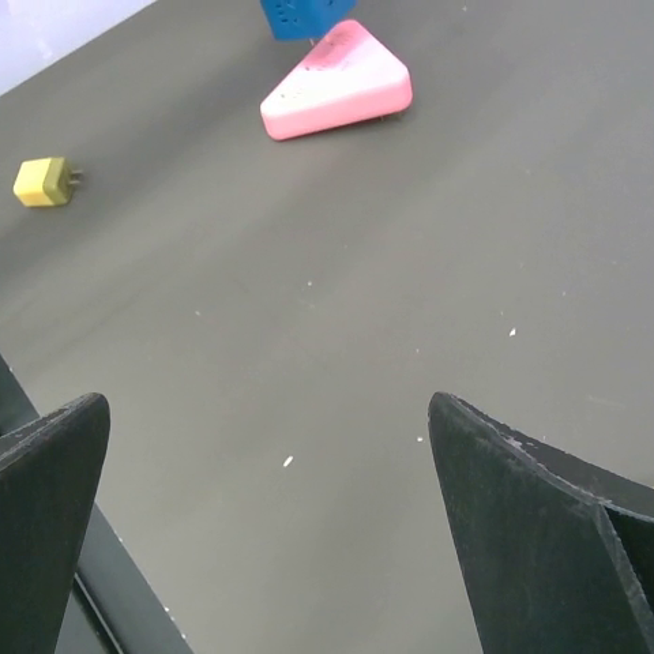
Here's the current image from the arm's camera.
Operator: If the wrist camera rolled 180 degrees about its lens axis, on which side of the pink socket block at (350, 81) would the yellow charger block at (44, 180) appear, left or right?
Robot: right
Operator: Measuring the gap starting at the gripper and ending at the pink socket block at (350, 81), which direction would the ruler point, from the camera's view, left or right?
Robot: right
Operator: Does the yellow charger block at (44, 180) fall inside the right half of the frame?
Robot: no
